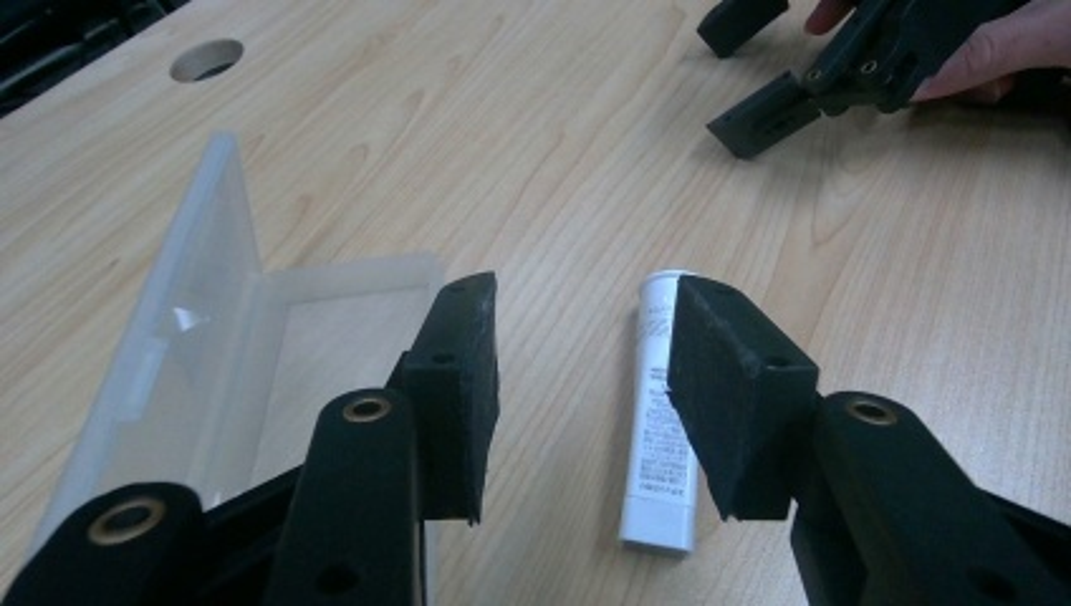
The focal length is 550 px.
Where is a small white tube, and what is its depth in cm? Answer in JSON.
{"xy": [663, 468], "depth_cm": 15.5}
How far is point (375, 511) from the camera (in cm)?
5.6
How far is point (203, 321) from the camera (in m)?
0.154
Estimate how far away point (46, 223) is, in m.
0.281
